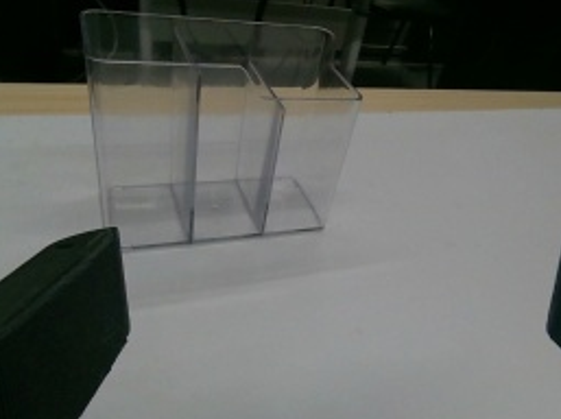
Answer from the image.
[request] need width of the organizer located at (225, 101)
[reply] ~12.4 cm.
